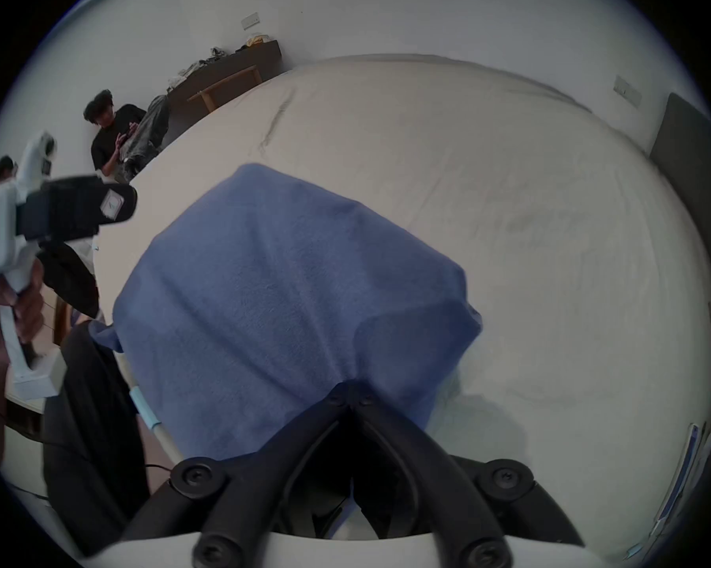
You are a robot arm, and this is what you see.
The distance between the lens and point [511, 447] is 8 cm.
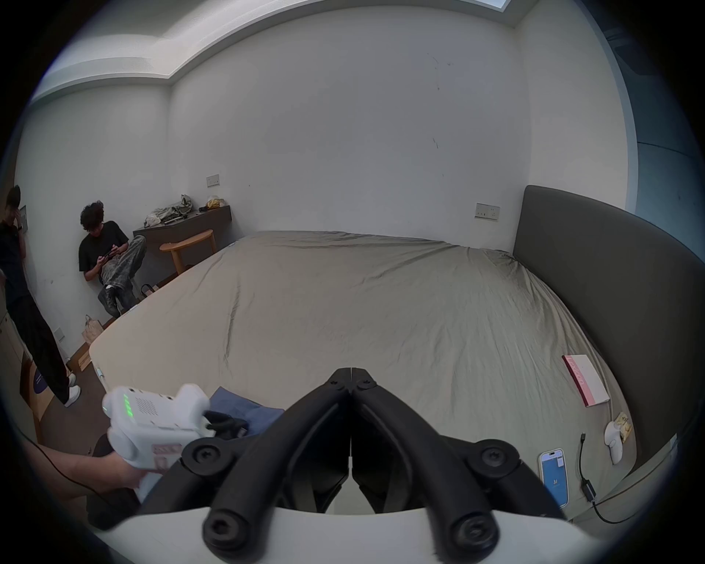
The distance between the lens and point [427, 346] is 53 cm.
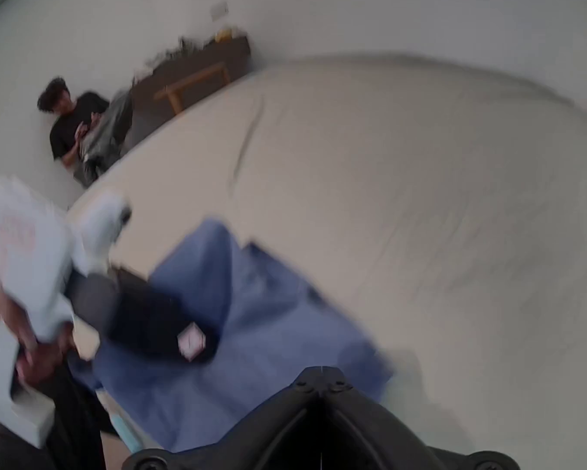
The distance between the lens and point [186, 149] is 58 cm.
